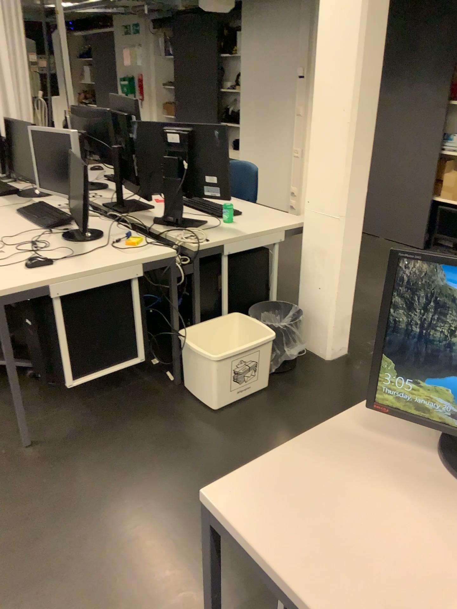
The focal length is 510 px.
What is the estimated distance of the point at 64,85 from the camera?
4.58 m

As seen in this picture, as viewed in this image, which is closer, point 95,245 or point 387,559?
point 387,559

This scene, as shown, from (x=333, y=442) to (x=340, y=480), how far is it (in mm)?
118

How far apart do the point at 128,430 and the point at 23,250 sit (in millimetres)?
957

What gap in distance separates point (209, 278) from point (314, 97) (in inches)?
40.1

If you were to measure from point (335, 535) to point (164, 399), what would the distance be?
1.70 meters

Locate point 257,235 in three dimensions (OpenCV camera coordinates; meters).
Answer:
(0.15, -0.32, 2.63)

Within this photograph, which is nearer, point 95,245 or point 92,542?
point 92,542

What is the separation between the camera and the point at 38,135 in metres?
2.81

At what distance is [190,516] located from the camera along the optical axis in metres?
1.83

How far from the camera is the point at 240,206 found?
3.06m

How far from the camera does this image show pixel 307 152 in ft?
8.54

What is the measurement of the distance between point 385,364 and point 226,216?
1.90 metres

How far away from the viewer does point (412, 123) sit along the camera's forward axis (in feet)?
14.5

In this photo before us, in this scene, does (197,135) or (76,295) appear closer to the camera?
(76,295)

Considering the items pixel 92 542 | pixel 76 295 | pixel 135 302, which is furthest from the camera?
pixel 135 302

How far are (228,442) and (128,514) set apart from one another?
545 mm

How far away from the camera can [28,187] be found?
3.36 meters

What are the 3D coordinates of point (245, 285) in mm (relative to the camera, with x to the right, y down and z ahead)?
(97, -68, 2793)

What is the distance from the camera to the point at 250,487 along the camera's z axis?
100 centimetres

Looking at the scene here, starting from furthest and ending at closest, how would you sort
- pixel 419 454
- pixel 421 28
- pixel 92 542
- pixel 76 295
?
pixel 421 28 > pixel 76 295 > pixel 92 542 > pixel 419 454

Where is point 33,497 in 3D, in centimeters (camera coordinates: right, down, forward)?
(-73, 75, 191)

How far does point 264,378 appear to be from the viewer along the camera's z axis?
2549 millimetres
